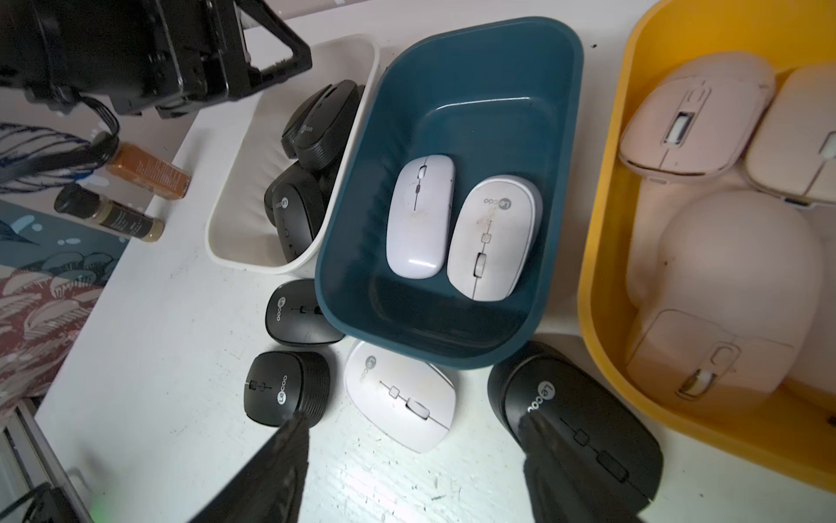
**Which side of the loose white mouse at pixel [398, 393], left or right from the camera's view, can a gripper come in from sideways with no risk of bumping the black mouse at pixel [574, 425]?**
left

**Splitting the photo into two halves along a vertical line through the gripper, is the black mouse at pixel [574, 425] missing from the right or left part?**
left

